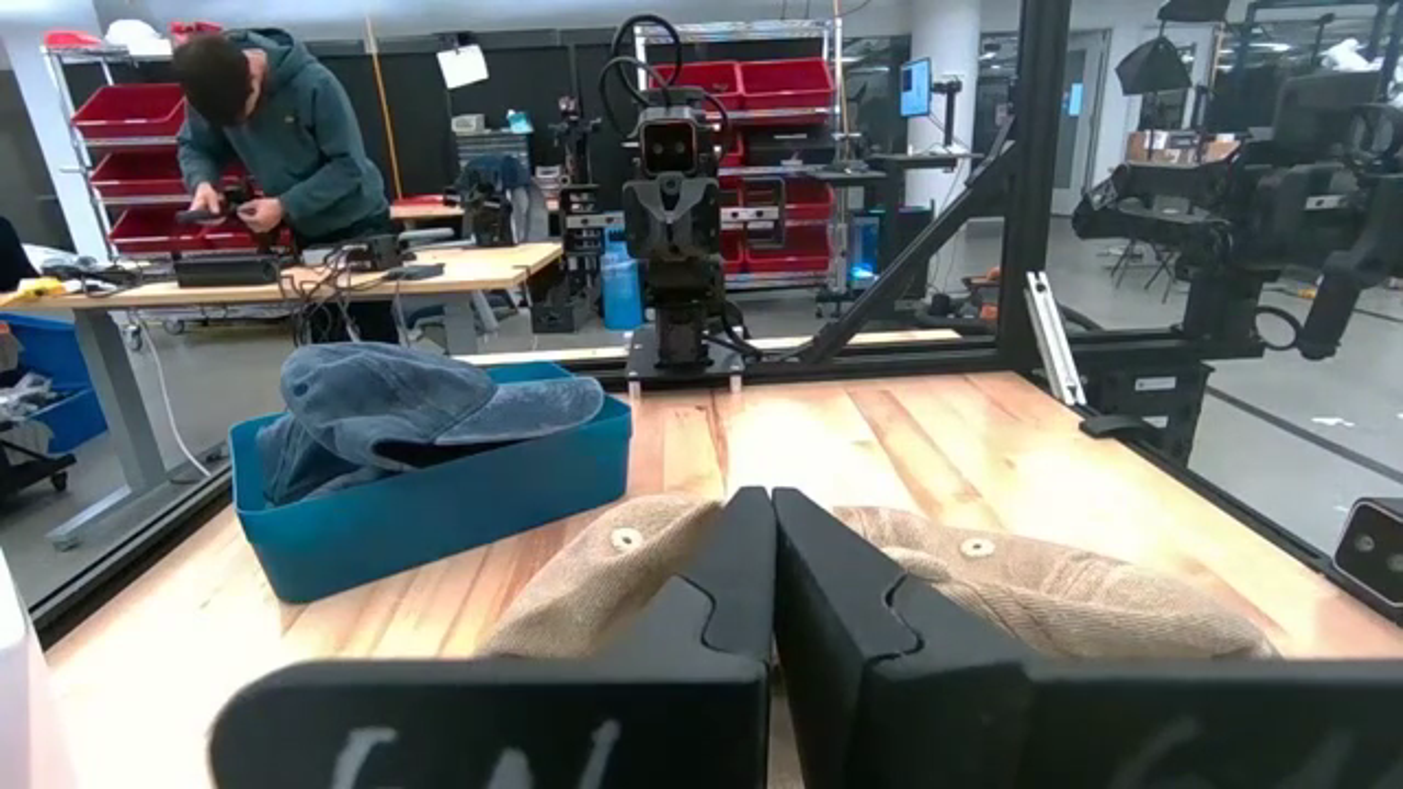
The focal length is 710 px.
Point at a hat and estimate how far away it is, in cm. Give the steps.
Pixel: (386, 402)
Endpoints: (283, 392), (559, 431)
Span in the image = sqrt((559 - 283)**2 + (431 - 392)**2) = 279 px
True span ~ 16.9 cm
Distance from the camera = focal length * true span / span in the image = 710 * 16.9 / 279 = 43.0 cm
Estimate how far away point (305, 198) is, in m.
2.378
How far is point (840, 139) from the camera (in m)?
4.549
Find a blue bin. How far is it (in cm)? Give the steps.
Pixel: (334, 540)
Endpoints: (236, 511), (624, 490)
Span in the image = sqrt((624 - 236)**2 + (511 - 490)**2) = 389 px
True span ~ 24.6 cm
Distance from the camera = focal length * true span / span in the image = 710 * 24.6 / 389 = 44.9 cm
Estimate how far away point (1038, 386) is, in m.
0.734
